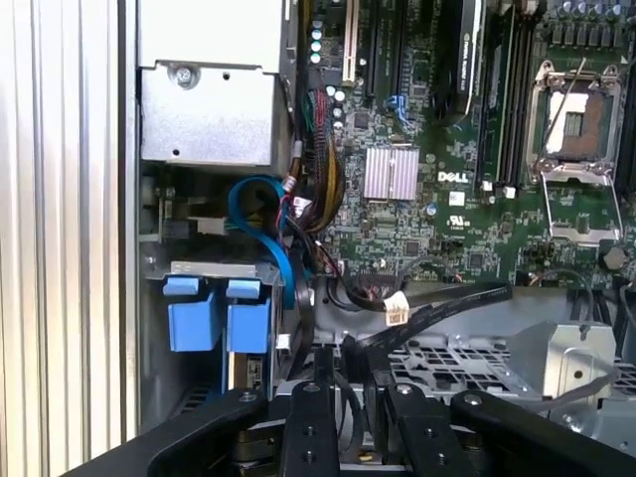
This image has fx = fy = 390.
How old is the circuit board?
I can't tell the board's age from the photo.
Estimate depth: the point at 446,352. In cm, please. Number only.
34.8
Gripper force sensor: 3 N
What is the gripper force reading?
3 N
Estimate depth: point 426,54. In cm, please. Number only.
32.2
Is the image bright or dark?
Bright
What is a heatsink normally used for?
It draws heat away from electronic chips to keep them cool.
